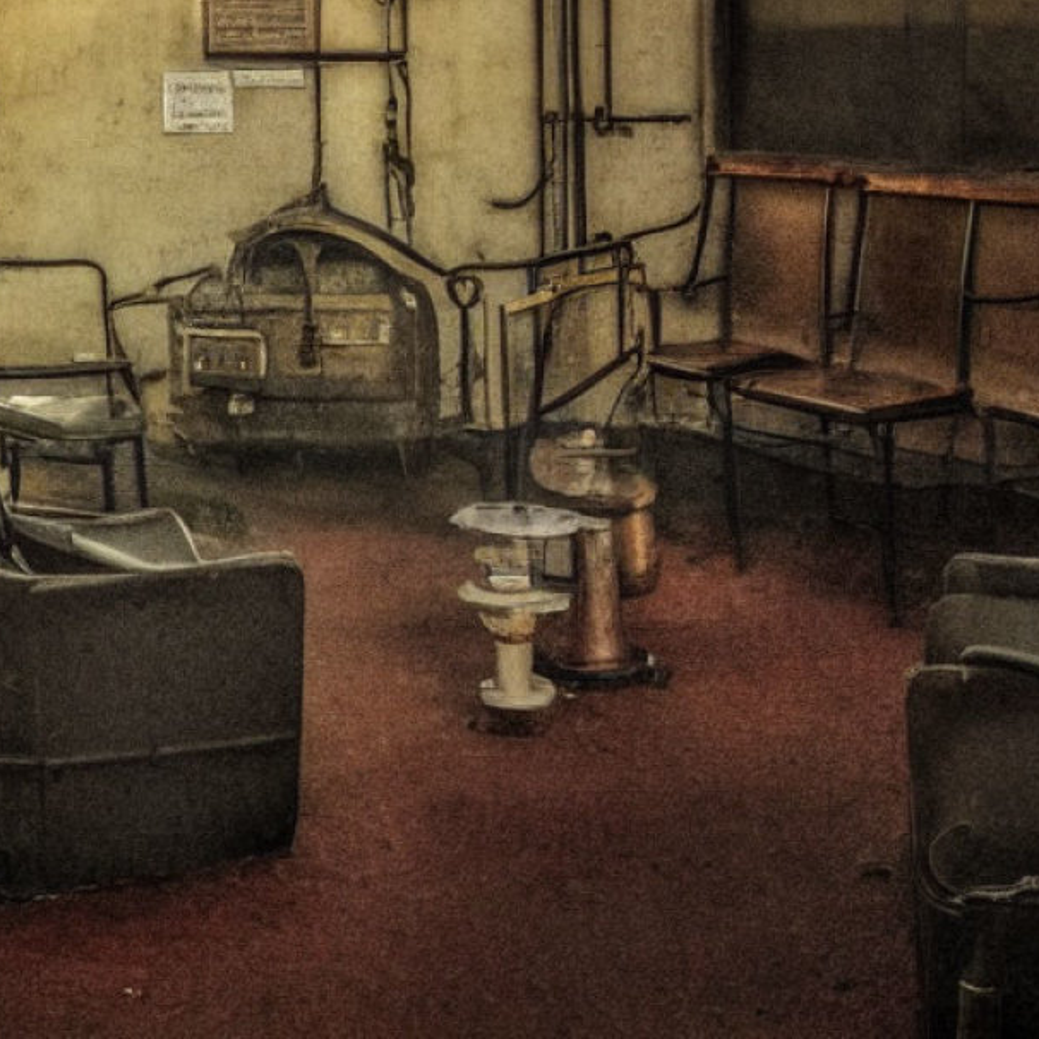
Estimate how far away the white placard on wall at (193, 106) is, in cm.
846.9
